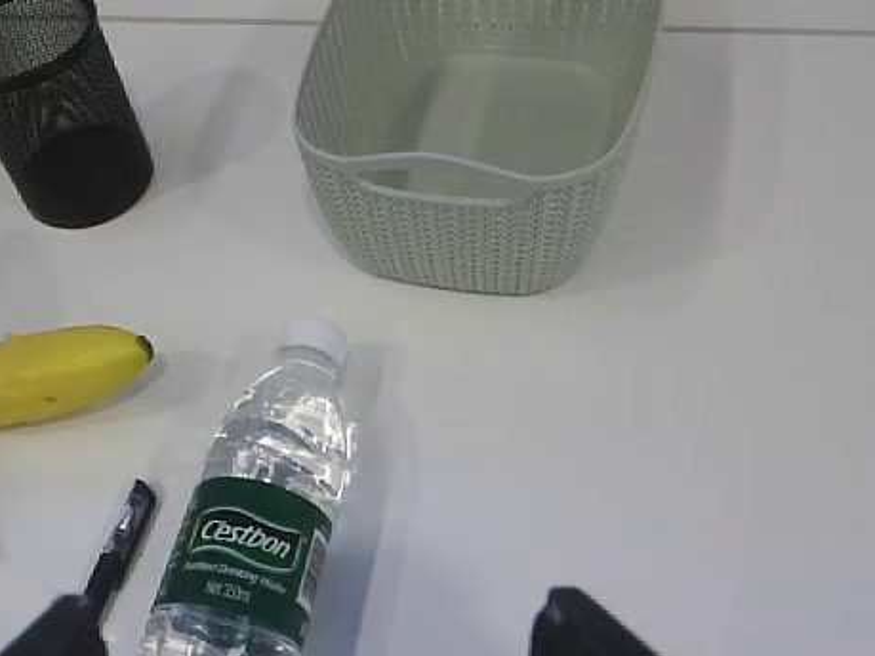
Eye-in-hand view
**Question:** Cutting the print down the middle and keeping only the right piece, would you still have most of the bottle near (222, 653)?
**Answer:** no

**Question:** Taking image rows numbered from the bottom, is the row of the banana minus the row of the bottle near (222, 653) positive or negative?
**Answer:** positive

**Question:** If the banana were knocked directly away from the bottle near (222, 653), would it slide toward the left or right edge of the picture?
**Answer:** left

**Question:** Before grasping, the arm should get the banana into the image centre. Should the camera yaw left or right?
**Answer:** left

